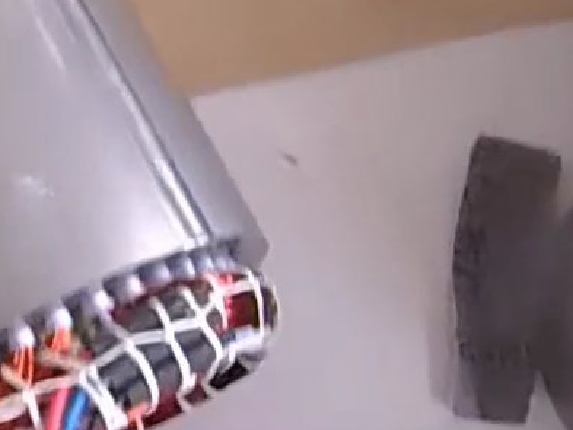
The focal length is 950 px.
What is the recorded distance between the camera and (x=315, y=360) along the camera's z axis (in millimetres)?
404

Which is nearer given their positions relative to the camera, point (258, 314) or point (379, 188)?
point (258, 314)

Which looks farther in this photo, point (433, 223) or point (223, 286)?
point (433, 223)

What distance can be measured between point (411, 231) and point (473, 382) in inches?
2.76

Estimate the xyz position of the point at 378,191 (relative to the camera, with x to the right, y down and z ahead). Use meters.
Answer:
(0.040, -0.010, 0.415)

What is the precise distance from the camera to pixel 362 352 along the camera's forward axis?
1.325 feet

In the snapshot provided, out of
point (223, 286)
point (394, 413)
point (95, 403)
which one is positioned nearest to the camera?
point (95, 403)

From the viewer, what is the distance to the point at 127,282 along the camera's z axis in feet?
0.89

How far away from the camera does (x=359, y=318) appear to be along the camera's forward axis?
0.41 m

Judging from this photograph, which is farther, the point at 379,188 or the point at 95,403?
the point at 379,188

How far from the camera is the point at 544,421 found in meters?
0.40

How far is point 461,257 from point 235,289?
0.505 feet

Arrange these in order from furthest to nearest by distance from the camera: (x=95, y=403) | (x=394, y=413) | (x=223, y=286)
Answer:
(x=394, y=413)
(x=223, y=286)
(x=95, y=403)

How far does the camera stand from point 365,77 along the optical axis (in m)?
0.42

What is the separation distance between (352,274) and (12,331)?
0.19 m

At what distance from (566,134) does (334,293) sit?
124mm

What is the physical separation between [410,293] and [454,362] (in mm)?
35

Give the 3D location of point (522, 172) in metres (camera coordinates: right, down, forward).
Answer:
(0.101, -0.018, 0.404)

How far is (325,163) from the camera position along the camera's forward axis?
418mm

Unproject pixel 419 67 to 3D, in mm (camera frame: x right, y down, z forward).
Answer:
(59, -65, 422)

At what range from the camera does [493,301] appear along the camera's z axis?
405mm

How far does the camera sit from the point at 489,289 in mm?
406

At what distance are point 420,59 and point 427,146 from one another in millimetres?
40
